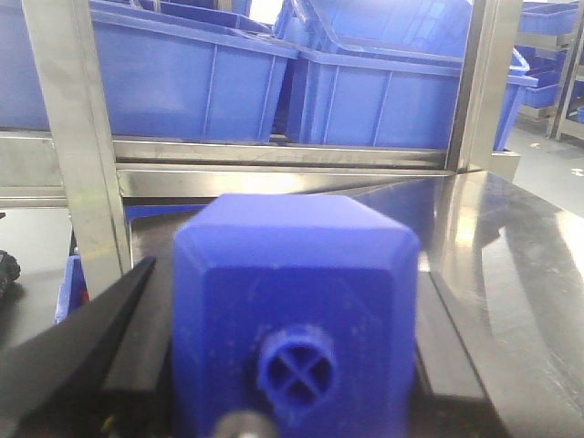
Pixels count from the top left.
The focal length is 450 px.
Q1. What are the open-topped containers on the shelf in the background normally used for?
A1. They are normally used for storing and carrying items.

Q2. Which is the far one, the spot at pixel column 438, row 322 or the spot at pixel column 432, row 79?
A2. spot at pixel column 432, row 79

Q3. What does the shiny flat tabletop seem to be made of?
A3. Stainless steel or similar metal

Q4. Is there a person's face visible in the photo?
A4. No

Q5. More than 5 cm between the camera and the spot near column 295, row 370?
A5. Yes.

